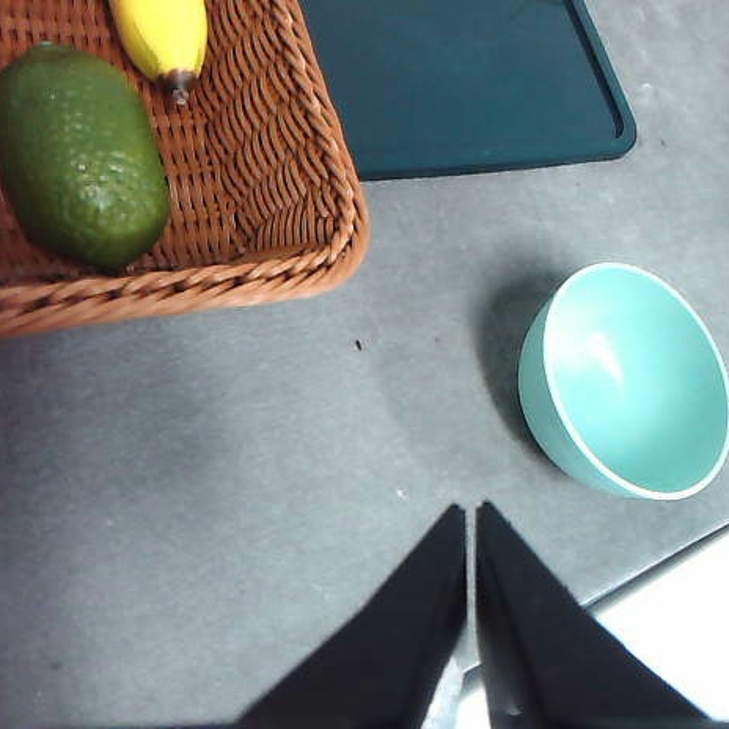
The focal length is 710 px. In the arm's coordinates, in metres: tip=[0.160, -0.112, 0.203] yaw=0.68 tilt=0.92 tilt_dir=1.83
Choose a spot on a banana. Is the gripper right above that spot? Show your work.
Banana: at (162, 21)
Going straight down, the gripper lands at: (242, 624)
Offset right in the image ~ -0.073 m
Offset up in the image ~ 0.220 m
Image right, in the arm's axes = (cos(yaw), sin(yaw)) = (cos(0.68), sin(0.68)) = (0.778, 0.629)
Image up, in the arm's axes = (-sin(yaw), cos(yaw)) = (-0.629, 0.778)
Move = offset right * image right + offset up * image up = -0.073 * (0.778, 0.629) + 0.220 * (-0.629, 0.778) = (-0.195, 0.125) m
Goal = tip + move = (0.160, -0.112) + (-0.195, 0.125) = (-0.035, 0.013) m
Distance to move = sqrt((-0.195)**2 + 0.125**2) = 0.232 m
Lined up (within 0.02 m)? 0.232 >= 0.02, so no
